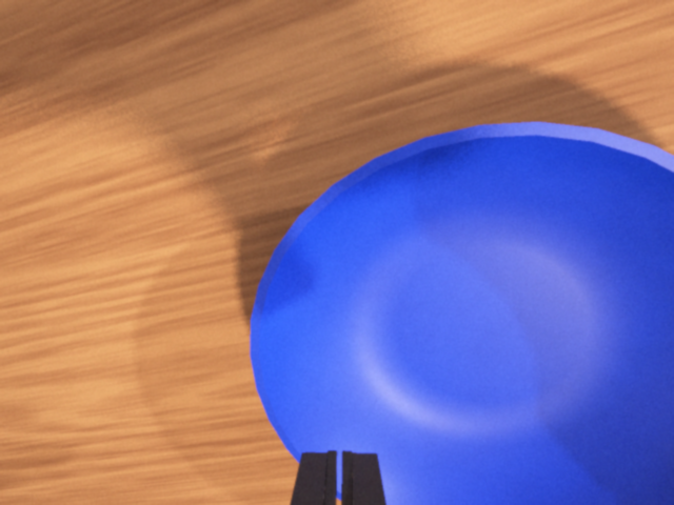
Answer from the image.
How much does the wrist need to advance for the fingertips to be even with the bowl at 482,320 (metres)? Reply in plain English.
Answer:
Moving straight along its axis, the tool tip reaches the level of the bowl after 0.060 meters.
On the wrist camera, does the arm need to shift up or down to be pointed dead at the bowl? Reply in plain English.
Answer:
For the fingers to point right at the bowl, the wrist-cam view says move up.
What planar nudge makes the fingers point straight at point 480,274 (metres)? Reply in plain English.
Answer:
The sideways and vertical offset from the gripper's axis to point 480,274 is 0.045 meters to the right and 0.032 meters up.
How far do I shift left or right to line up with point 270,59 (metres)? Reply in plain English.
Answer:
In the left-right direction, point 270,59 is displaced from the claw by 0.022 meters to the left.
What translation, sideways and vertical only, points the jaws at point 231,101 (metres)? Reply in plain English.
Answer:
To aim the arm at point 231,101, jog it 0.035 meters to the left and 0.086 meters up.
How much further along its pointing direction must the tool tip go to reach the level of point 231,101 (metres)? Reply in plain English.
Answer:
Along where the gripper points, the separation between its tips and point 231,101 is 0.060 meters.
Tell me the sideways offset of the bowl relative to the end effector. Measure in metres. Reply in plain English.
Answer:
The left/right displacement of the bowl relative to the tool tip is 0.048 meters to the right.
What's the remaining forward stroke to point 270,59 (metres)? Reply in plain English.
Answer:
In the pointing direction, the distance still to close between the jaws and point 270,59 is 0.055 meters.
